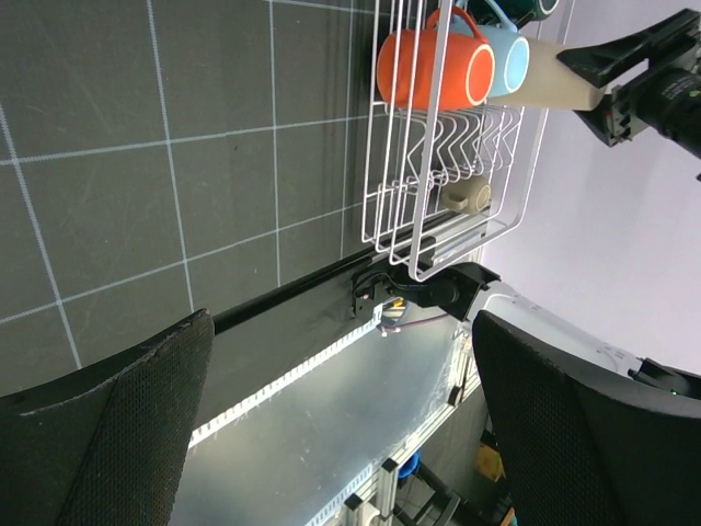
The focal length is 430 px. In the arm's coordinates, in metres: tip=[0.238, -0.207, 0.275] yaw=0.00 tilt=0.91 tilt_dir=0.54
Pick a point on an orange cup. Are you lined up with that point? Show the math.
Orange cup: pixel (468, 68)
Going straight down, the gripper lands at: (73, 181)
Gap right in the picture ≈ 0.318 m
Gap up in the picture ≈ 0.071 m
Picture right, in the arm's axes = (cos(yaw), sin(yaw)) = (cos(0.00), sin(0.00)) = (1.000, 0.000)
Picture up, in the arm's axes = (-sin(yaw), cos(yaw)) = (0.000, 1.000)
Move = gap right · picture right + gap up · picture up = 0.318 · (1.000, 0.000) + 0.071 · (0.000, 1.000) = (0.318, 0.071) m
Target = tip + move = (0.238, -0.207) + (0.318, 0.071) = (0.556, -0.136) m
Distance to move = √(0.318² + 0.071²) = 0.326 m
Lined up (within 0.02 m)? 0.326 ≥ 0.02, so no
